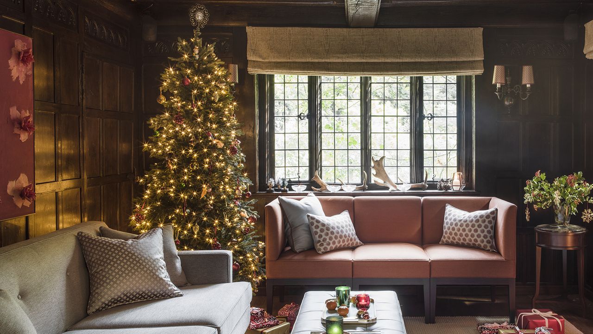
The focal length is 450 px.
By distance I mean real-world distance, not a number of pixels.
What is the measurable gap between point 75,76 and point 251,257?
2019mm

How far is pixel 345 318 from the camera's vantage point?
2.53m

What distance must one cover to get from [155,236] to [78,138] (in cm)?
114

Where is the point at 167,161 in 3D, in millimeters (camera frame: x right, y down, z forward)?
(-1098, -45, 3830)

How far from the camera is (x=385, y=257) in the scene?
3.71m

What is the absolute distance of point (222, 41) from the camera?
455 cm

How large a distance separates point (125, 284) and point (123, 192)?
1.75 metres

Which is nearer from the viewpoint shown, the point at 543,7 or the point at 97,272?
the point at 97,272

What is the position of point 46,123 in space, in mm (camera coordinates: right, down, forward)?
(-1709, -299, 3088)

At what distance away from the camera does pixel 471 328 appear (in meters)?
3.56

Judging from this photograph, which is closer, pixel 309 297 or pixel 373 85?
pixel 309 297

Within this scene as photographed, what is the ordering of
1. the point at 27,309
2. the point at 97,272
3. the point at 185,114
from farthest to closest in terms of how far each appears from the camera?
the point at 185,114 > the point at 97,272 > the point at 27,309

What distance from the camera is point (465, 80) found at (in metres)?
4.71

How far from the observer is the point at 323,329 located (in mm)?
2424

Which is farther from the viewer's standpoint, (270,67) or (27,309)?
(270,67)

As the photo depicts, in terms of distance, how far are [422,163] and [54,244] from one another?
3558 millimetres

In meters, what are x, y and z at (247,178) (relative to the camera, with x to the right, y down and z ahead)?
(-0.45, 0.11, 4.11)

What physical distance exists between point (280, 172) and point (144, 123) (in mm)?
1482

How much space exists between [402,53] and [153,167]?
2665mm

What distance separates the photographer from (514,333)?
315 cm

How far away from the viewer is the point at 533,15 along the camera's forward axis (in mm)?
4465

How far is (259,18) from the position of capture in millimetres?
4566

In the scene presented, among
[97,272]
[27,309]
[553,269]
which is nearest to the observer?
[27,309]
